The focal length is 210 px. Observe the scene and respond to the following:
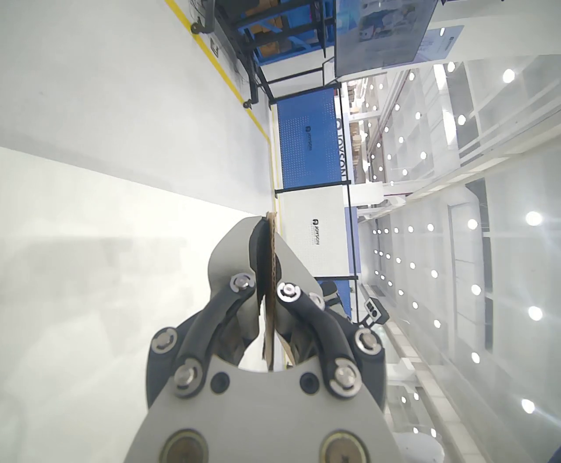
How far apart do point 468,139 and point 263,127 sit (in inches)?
147.01

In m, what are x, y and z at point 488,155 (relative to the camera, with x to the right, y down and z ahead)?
(3.433, -1.242, 3.014)

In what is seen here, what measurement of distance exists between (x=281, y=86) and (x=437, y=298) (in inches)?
224.29

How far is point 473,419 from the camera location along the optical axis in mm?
3406

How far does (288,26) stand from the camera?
1922 mm

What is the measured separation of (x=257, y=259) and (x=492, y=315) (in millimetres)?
5451

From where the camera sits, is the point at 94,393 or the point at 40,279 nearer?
the point at 40,279

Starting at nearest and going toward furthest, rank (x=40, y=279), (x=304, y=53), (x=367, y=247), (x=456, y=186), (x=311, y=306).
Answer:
(x=311, y=306)
(x=40, y=279)
(x=304, y=53)
(x=456, y=186)
(x=367, y=247)

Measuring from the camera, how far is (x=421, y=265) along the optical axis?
17.541ft

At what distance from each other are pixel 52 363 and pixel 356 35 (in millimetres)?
2641

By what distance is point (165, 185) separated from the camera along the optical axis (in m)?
1.16

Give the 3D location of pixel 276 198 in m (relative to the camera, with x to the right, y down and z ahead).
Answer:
(0.135, -0.605, 3.437)

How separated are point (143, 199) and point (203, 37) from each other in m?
2.05

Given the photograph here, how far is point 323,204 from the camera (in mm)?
3223

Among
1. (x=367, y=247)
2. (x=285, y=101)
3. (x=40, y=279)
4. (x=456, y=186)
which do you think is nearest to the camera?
(x=40, y=279)

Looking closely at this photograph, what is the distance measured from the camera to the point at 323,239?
3.22 metres

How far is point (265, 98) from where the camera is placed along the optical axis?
3292 mm

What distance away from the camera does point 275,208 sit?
3.35m

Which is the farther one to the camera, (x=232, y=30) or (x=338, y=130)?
(x=338, y=130)

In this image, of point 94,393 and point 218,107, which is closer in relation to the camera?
point 94,393

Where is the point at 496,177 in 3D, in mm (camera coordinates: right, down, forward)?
(3951, -1004, 3327)

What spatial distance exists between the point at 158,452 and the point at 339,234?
3.30m

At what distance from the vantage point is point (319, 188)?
3.24 m
